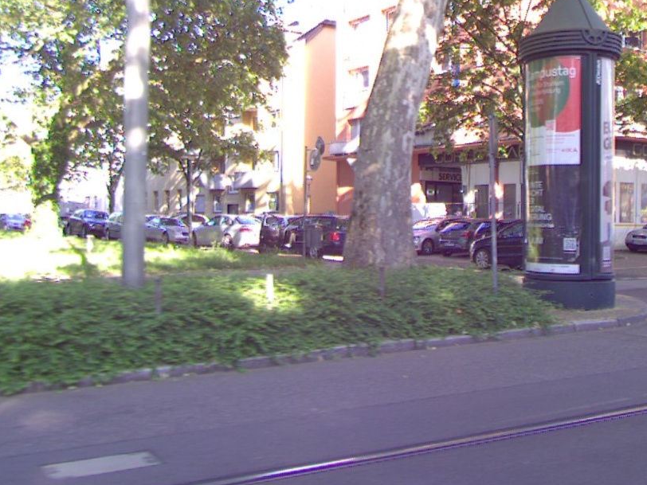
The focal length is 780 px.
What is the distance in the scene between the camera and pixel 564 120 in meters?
12.5

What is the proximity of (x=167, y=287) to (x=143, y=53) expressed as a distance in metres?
2.91

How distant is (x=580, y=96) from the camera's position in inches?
488

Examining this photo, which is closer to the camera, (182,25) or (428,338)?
(428,338)

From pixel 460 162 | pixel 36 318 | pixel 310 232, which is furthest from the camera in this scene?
pixel 460 162

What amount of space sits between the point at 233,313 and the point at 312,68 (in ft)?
150

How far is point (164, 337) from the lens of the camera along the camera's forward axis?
333 inches

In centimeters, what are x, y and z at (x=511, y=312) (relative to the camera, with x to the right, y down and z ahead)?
(263, 94, 1091)

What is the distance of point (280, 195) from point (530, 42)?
40.3m

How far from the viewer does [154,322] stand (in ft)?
28.2

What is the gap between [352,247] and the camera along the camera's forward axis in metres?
12.0

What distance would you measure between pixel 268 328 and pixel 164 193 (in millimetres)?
61857

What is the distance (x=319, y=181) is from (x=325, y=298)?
44.5m

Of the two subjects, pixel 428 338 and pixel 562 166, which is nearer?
pixel 428 338

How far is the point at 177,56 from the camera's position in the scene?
99.9ft

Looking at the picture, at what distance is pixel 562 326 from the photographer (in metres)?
10.8

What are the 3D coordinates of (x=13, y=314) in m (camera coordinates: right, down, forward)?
(-3.02, 0.67, 7.87)

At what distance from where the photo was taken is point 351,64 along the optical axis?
150 feet

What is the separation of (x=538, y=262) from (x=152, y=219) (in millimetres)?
24940

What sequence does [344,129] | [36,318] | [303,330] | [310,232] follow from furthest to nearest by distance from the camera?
[344,129], [310,232], [303,330], [36,318]

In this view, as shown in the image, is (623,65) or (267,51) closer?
(623,65)

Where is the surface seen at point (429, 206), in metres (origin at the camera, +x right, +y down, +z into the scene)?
(4.80, -1.56, 35.00)

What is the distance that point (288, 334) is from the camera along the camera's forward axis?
9.08 metres
